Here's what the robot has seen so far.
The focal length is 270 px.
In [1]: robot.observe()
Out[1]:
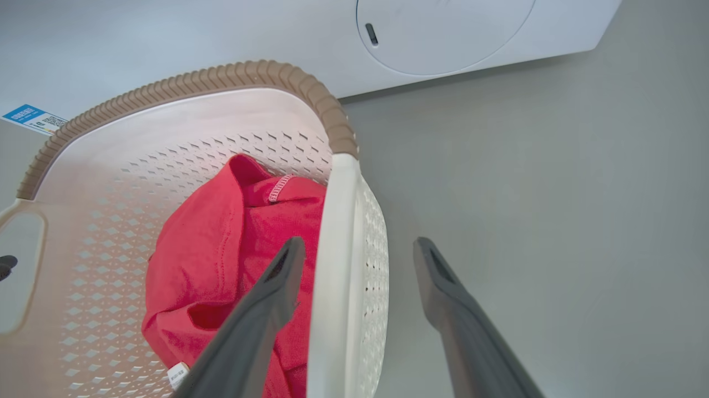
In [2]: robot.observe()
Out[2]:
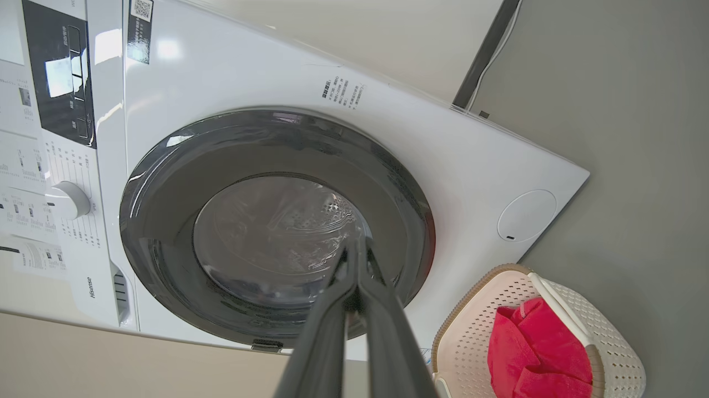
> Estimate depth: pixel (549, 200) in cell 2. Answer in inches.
15.6 inches.
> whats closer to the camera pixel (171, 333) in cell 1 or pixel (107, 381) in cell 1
Pixel (171, 333) in cell 1.
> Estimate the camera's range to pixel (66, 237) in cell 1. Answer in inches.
8.1 inches.
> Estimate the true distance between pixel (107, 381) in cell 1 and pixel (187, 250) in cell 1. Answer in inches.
5.6 inches.
